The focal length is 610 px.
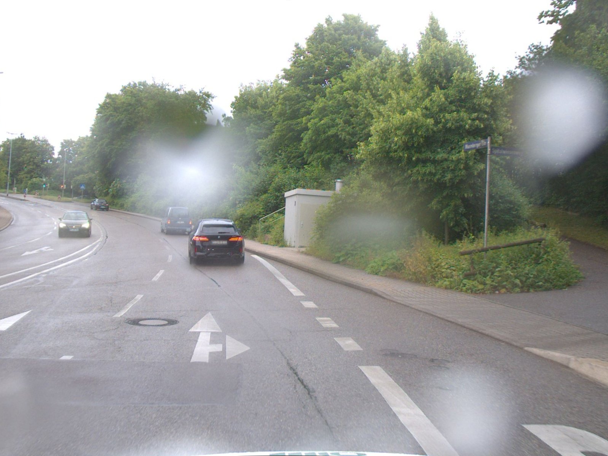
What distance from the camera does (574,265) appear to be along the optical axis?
17.0 m

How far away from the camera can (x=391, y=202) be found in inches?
783

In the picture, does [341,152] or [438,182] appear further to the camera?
[341,152]

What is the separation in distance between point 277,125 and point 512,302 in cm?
4099

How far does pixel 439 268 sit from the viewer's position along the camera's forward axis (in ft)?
50.7

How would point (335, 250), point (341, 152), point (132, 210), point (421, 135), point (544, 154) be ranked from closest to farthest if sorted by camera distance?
point (421, 135), point (335, 250), point (544, 154), point (341, 152), point (132, 210)

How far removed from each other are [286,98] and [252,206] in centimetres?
1037

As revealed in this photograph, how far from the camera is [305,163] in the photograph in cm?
4734

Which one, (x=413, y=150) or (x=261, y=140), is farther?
(x=261, y=140)

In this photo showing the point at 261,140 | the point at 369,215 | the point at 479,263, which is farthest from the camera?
the point at 261,140

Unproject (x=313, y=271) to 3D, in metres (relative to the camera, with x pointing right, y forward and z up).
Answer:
(0.28, 18.35, -1.24)

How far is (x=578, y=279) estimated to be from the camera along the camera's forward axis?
15773 millimetres

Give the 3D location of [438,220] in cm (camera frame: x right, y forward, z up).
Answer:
(459, 2107, 24)

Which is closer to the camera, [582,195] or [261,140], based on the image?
[582,195]

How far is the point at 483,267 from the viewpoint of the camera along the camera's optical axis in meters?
14.8

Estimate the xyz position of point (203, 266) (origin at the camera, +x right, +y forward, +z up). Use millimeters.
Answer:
(-3298, 20005, -1203)

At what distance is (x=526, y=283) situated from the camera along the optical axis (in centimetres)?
1466

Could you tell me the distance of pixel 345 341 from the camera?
27.5ft

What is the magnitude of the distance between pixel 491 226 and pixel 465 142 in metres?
2.41

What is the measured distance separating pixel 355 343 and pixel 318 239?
17727 millimetres

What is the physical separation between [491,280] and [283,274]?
238 inches

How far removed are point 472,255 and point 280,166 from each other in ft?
99.5

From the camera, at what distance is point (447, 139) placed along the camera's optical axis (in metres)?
18.5
